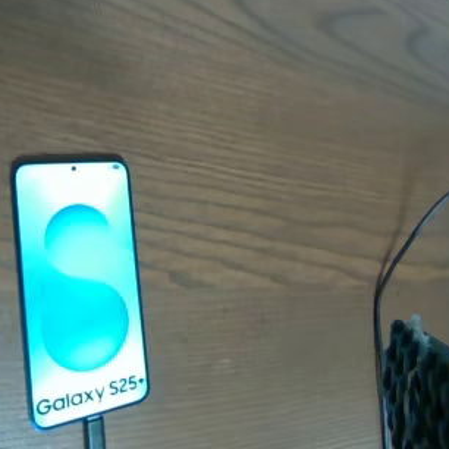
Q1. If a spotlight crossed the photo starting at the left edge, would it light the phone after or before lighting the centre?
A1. before

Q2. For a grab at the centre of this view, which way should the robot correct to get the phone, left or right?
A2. left

